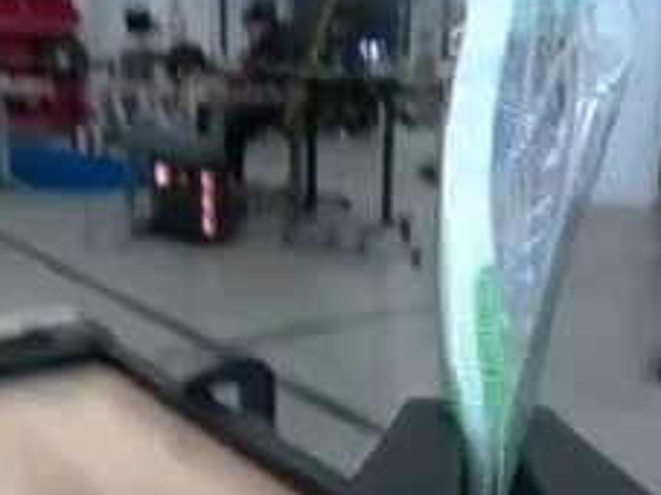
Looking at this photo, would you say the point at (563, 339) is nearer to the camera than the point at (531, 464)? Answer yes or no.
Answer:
no
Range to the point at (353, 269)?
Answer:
5.0 m
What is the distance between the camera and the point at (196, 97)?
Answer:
5.7 m
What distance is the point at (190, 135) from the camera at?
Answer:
5.7 m
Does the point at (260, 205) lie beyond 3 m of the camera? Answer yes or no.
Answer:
yes
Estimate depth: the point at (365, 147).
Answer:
6.1 m
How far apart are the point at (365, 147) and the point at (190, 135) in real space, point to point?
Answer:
1.1 m
